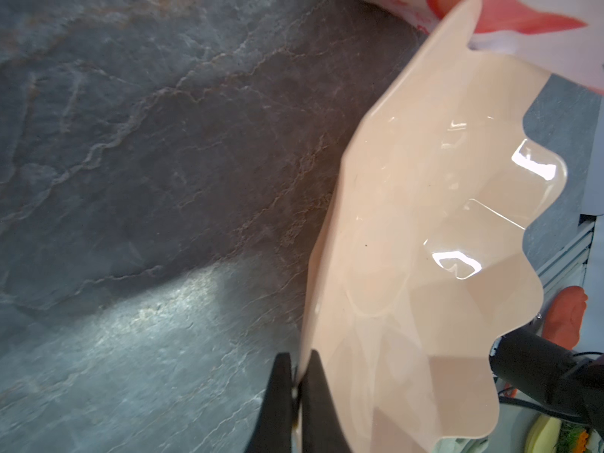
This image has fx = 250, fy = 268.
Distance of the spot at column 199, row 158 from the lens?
12.0 centimetres.
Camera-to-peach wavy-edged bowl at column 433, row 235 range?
20.4 centimetres.
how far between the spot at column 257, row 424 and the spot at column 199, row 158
10.3 centimetres.
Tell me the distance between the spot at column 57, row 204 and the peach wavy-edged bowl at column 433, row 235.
22.8 centimetres.
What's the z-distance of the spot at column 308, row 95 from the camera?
14.2 centimetres.
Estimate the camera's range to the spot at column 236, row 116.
12.5 centimetres.
